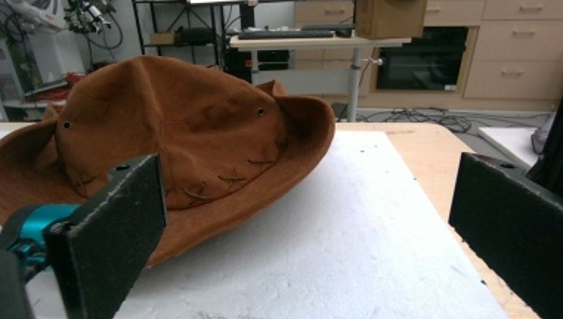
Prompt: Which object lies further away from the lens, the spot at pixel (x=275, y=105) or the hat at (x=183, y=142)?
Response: The spot at pixel (x=275, y=105).

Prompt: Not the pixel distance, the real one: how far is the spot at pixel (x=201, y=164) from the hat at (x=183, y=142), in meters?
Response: Roughly 0.029m.

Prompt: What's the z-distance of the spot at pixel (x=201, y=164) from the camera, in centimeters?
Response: Around 27.9cm.

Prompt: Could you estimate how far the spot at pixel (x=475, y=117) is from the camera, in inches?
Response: 98.6in from the camera.

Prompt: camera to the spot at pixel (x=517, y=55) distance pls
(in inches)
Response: Roughly 94.5in from the viewpoint.

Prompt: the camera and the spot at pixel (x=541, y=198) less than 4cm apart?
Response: No

